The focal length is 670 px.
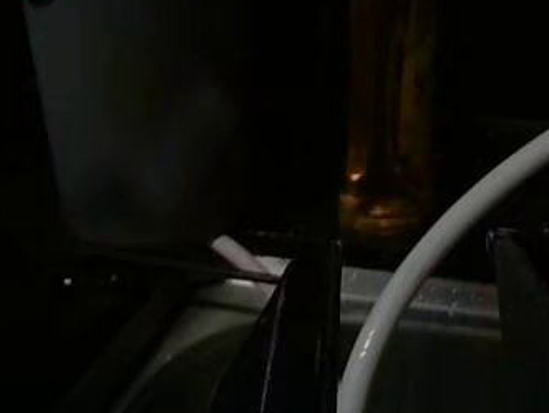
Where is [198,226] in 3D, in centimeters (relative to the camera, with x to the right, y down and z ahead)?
(-4.4, 1.1, 40.8)

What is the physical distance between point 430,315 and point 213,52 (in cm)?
18.6

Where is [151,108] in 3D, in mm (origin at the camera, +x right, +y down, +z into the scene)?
(-64, -52, 361)

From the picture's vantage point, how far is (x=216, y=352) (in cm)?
35.9

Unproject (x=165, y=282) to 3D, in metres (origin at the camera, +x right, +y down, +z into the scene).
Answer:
(-0.059, 0.041, 0.382)

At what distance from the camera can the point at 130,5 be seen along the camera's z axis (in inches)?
13.14

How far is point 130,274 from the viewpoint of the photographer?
1.255ft

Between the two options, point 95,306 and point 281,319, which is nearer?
point 281,319

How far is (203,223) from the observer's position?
16.11 inches

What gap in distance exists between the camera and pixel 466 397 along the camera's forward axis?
0.332 meters

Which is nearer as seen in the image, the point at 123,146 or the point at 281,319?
the point at 281,319

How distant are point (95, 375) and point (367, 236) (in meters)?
0.172

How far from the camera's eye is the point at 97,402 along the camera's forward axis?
12.84 inches

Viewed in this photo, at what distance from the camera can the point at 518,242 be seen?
9.7 centimetres

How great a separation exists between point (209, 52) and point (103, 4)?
0.209 ft

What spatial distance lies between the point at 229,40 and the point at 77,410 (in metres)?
0.203

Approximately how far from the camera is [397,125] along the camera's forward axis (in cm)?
39.3

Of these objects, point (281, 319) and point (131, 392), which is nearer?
point (281, 319)

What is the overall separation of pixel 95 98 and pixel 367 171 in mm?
162

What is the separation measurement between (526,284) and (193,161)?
1.027 ft

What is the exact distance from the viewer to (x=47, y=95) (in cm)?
36.8
